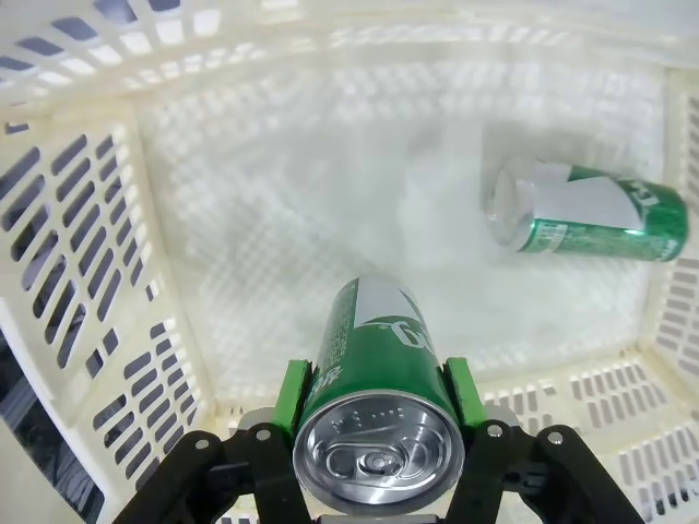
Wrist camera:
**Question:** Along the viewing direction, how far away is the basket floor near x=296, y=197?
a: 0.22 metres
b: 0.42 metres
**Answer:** a

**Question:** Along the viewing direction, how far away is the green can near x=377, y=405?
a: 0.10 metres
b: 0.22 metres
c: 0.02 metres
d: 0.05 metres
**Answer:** a

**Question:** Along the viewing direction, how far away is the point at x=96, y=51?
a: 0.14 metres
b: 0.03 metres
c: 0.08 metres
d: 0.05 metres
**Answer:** c

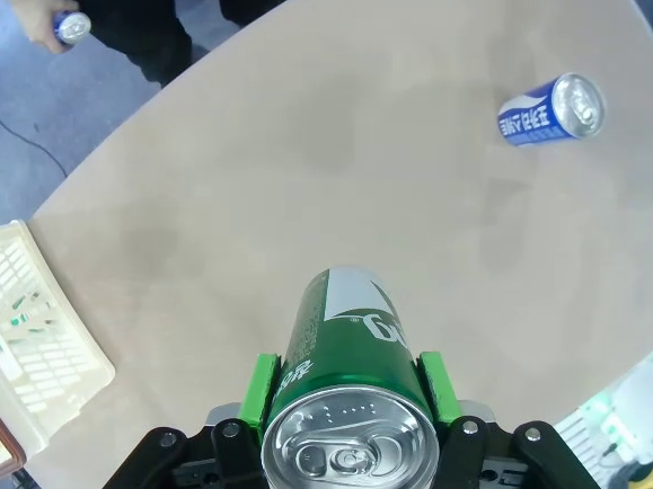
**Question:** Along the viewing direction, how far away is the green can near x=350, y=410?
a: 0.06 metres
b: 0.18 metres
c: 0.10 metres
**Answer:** c

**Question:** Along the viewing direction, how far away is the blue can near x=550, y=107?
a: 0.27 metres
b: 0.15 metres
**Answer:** a

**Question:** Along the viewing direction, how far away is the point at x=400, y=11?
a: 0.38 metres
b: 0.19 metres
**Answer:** a

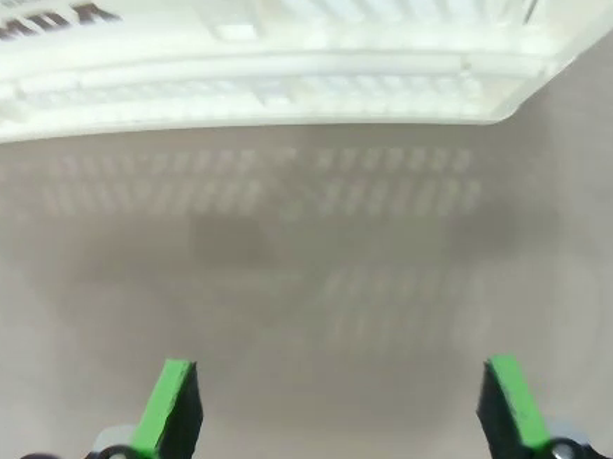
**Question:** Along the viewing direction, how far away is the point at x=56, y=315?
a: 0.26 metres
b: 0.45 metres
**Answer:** a

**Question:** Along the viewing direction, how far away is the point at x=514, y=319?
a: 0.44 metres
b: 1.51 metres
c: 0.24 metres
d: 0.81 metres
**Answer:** c

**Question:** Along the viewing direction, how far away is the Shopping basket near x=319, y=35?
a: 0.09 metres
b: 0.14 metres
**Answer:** b

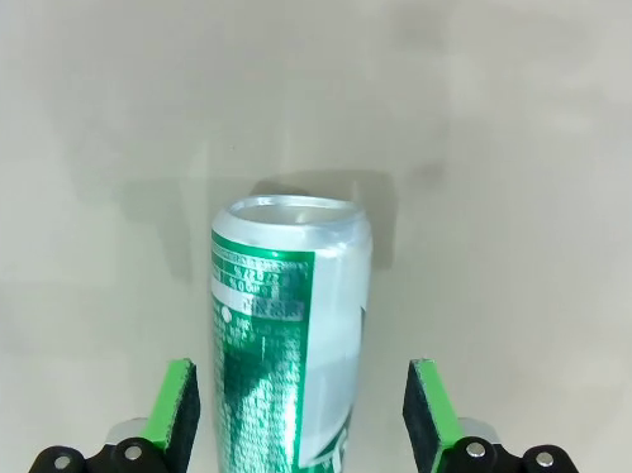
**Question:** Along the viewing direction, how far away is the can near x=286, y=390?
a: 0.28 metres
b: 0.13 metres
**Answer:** b

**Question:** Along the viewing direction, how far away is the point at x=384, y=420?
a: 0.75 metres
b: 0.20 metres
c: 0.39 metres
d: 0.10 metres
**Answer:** b

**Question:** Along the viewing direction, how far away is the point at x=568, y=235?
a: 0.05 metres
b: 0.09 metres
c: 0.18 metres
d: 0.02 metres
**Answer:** c

